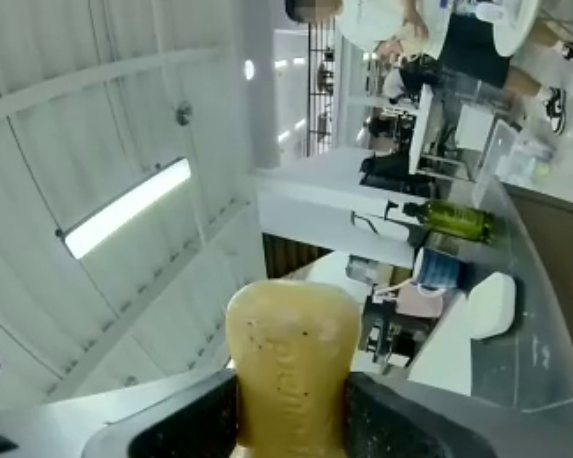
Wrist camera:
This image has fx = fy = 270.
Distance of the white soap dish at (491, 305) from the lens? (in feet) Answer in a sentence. The white soap dish at (491, 305) is at a depth of 0.9 ft.
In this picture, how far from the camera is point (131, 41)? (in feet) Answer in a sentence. The camera depth at point (131, 41) is 5.2 ft.
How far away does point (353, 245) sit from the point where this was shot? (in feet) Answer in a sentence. In camera coordinates, point (353, 245) has a depth of 11.4 ft.
